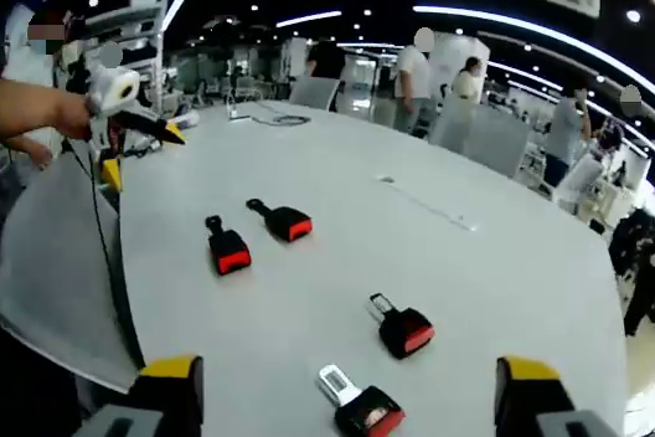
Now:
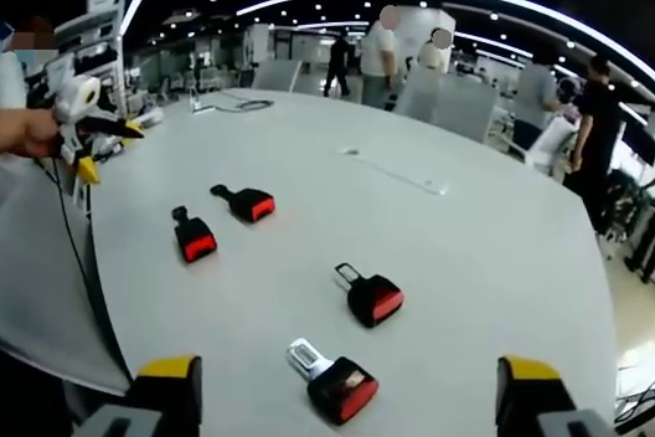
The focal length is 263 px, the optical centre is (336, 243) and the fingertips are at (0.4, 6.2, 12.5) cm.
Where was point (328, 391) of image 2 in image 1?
[355, 419]
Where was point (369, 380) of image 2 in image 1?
[396, 410]
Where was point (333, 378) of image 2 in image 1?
[361, 405]
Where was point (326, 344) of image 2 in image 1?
[357, 372]
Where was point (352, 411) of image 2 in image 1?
out of view
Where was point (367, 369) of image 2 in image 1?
[395, 399]
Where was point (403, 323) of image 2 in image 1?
[432, 356]
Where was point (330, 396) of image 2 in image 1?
[358, 424]
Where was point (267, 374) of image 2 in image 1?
[295, 397]
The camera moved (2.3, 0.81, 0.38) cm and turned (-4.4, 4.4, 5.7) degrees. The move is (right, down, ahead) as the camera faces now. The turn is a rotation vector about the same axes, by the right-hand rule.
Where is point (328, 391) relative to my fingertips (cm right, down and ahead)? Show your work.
In image 1: (355, 419)
Lens distortion: too large to triangulate
Depth by eye ≈ 18.7 cm
Right of the camera ≈ -0.7 cm
Down from the camera ≈ 11.8 cm
From the fingertips = (right, down, depth) − fingertips = (-0.7, 11.8, 18.7) − (0.4, 6.2, 12.5) = (-1.1, 5.6, 6.2) cm
Between the fingers? no
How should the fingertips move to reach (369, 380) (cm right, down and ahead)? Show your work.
In image 1: (396, 410)
Lens distortion: too large to triangulate
Depth by eye ≈ 19.6 cm
Right of the camera ≈ 2.7 cm
Down from the camera ≈ 11.3 cm
From the fingertips = (right, down, depth) − fingertips = (2.7, 11.3, 19.6) − (0.4, 6.2, 12.5) = (2.3, 5.1, 7.1) cm
Between the fingers? no
